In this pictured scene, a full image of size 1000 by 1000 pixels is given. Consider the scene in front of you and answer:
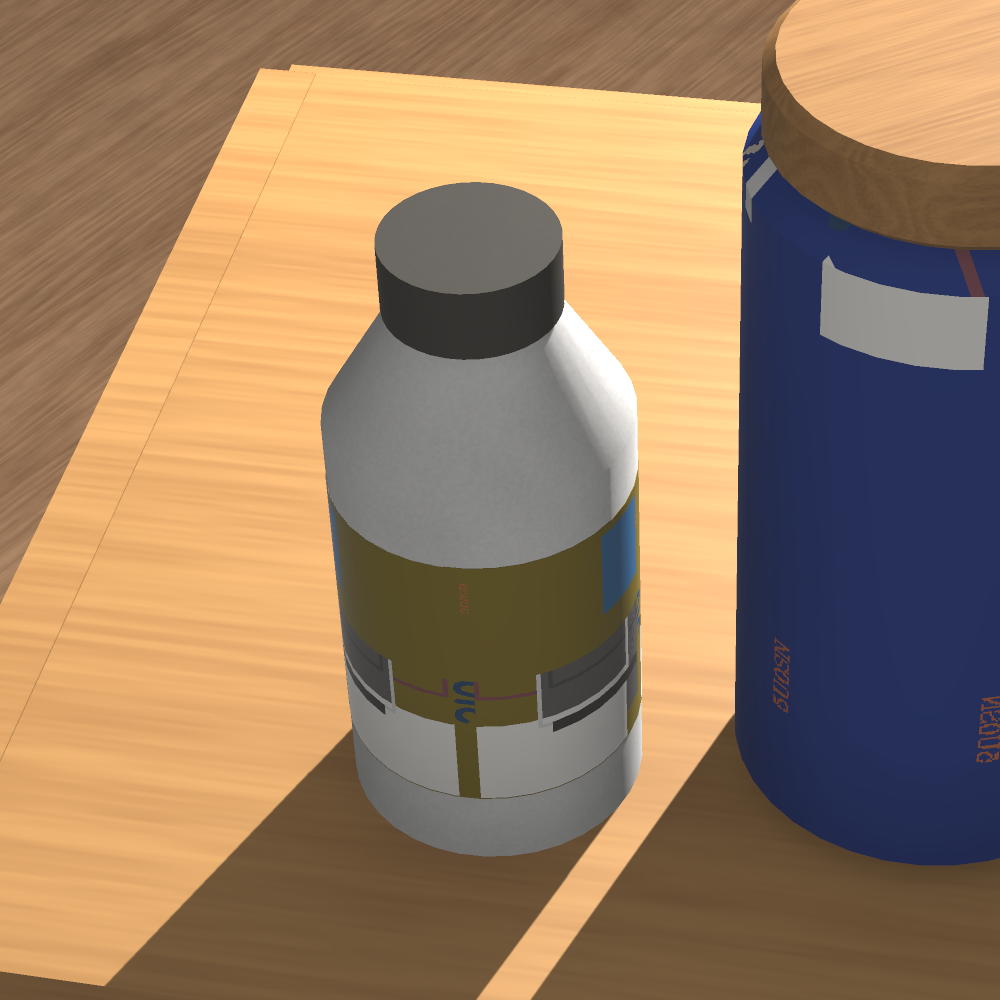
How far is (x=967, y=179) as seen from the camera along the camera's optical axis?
43.4 cm

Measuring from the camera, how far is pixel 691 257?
67.0 cm

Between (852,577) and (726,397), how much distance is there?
150 millimetres

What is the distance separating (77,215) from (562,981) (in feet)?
8.154

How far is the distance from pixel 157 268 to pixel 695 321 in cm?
225.5

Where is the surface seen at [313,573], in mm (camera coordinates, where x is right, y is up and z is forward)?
(-37, -14, 597)

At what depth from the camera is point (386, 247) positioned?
1.576 ft

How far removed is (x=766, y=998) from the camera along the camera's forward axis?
0.512 m

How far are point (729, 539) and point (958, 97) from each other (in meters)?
0.168

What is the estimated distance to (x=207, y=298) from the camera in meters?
0.665

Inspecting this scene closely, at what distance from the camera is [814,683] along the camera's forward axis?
20.01 inches

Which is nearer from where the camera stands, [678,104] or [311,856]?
[311,856]

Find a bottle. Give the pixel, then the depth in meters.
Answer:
[486, 534], 0.488 meters

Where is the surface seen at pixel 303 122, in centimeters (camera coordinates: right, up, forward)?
(-4.6, 8.9, 71.6)

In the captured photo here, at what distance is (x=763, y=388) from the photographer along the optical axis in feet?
1.579

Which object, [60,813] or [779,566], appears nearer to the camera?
[779,566]

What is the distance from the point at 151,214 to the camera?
2936mm
